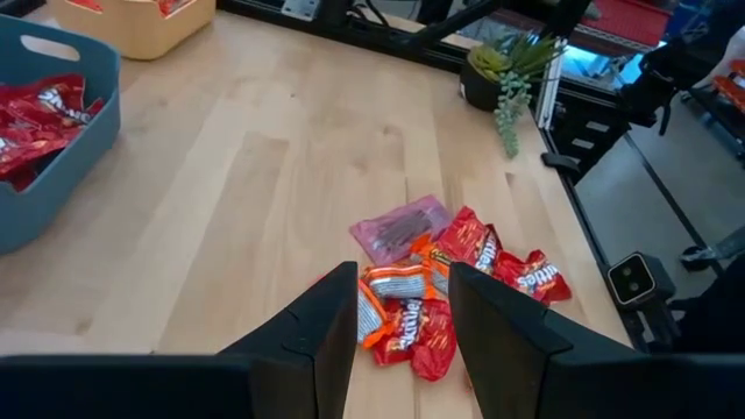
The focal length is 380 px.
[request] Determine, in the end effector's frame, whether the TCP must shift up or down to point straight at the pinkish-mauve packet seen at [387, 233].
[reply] down
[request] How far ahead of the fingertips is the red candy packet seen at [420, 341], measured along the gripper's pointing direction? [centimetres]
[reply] 15.2
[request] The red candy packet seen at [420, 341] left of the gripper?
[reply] no
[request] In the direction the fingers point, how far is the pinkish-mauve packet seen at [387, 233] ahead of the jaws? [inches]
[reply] 10.0
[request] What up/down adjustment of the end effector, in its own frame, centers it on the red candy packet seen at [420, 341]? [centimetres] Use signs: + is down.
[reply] 14.3
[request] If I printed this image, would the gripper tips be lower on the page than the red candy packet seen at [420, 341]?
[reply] no
